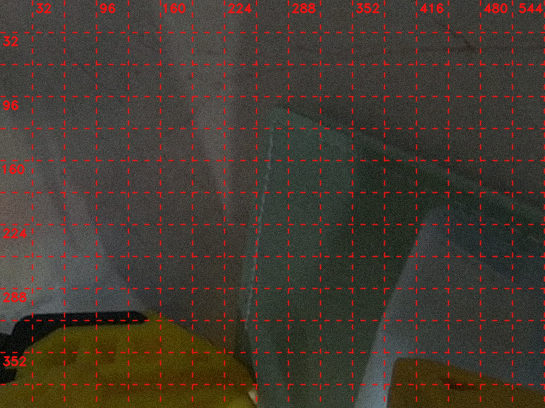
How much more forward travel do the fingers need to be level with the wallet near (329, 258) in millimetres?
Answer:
34 millimeters
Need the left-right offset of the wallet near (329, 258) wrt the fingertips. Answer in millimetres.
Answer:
right 20 millimeters
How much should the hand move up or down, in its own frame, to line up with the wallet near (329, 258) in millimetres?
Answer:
up 6 millimeters
